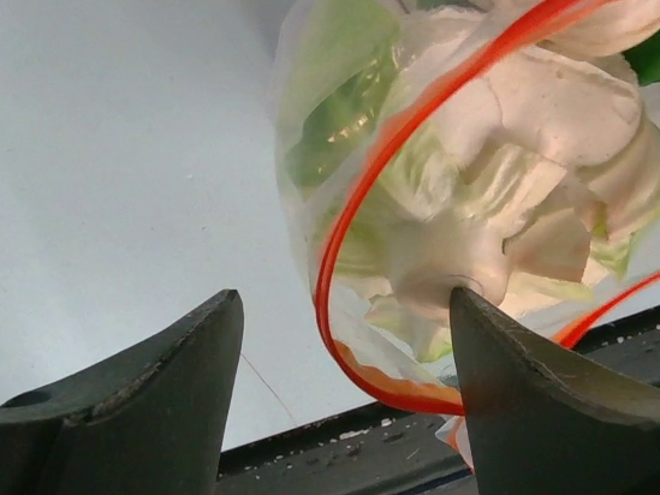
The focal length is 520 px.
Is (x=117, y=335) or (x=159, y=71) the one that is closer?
(x=159, y=71)

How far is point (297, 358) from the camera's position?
327mm

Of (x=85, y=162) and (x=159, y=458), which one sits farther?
(x=85, y=162)

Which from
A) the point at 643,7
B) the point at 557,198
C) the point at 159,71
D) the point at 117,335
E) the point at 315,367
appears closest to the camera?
the point at 643,7

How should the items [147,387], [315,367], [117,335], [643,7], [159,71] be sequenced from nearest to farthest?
[147,387] → [643,7] → [159,71] → [117,335] → [315,367]

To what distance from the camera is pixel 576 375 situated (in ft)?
0.279

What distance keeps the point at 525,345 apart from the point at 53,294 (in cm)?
27.7

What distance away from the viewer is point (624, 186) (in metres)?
0.142

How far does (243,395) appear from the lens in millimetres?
326

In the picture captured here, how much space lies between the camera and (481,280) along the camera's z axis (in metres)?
0.142

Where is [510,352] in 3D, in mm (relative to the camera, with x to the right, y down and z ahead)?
(34, 20, 96)

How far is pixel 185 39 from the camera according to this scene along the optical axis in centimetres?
28.0

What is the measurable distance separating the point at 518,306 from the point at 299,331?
18.9 centimetres

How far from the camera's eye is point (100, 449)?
2.65 inches

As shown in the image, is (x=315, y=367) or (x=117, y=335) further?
(x=315, y=367)

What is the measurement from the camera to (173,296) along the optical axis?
30.7 cm

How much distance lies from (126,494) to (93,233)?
24.4 centimetres

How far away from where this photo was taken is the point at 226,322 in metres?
0.133

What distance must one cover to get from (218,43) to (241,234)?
10.7cm

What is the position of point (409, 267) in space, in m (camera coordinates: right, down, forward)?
(0.022, 0.006, 0.145)

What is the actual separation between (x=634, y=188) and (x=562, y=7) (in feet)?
0.186

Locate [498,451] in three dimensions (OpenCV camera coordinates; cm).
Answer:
(3.4, 4.0, 10.2)

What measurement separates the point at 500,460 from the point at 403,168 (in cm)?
7.3
